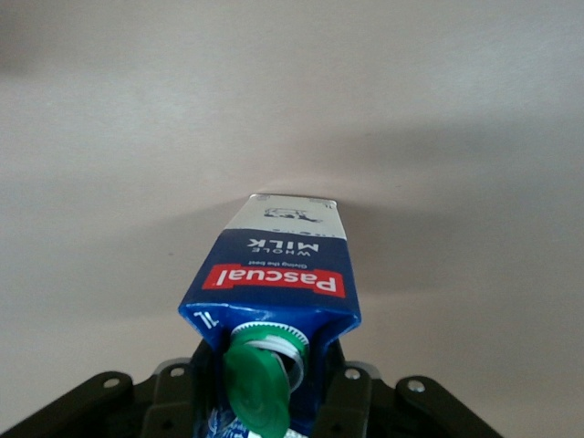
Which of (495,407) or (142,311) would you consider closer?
(142,311)

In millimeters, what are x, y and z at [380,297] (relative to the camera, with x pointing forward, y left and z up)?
(334, -81, -70)

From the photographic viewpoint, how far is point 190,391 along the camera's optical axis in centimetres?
10.4

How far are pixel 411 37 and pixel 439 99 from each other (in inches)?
2.09

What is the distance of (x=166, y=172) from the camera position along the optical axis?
0.306m

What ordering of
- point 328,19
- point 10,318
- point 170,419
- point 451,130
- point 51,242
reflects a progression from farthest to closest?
point 10,318, point 51,242, point 451,130, point 328,19, point 170,419

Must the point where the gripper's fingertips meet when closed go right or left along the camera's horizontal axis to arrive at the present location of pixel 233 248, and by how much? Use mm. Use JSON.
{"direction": "left", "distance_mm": 19}

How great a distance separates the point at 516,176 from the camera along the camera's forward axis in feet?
0.994

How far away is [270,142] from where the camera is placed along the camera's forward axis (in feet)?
0.978

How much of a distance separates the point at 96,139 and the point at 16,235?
123mm

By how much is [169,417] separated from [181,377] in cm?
2.7

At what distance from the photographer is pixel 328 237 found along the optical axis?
194 mm

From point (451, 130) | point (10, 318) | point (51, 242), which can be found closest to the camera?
point (451, 130)

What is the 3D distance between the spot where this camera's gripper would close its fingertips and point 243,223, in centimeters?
7.7

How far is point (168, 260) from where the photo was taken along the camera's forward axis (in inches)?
12.90

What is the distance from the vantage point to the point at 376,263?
32.6 centimetres

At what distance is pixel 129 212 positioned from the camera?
31.6 cm

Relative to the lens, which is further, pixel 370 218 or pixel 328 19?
pixel 370 218

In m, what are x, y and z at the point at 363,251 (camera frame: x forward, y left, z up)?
(0.323, -0.063, -0.026)

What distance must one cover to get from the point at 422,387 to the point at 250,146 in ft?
0.777

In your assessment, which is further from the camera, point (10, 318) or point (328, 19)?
point (10, 318)

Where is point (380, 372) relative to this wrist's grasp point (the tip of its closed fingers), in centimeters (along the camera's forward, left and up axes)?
(19.2, -9.7, -9.0)

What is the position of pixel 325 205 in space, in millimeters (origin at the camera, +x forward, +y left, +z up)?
(277, -24, 13)

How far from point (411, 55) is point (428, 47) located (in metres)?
0.014

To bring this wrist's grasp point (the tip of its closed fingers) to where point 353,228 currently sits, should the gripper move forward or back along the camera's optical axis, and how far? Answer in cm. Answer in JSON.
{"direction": "forward", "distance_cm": 15.3}

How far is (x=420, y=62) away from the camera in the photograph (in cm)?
28.0

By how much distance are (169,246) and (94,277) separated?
0.081m
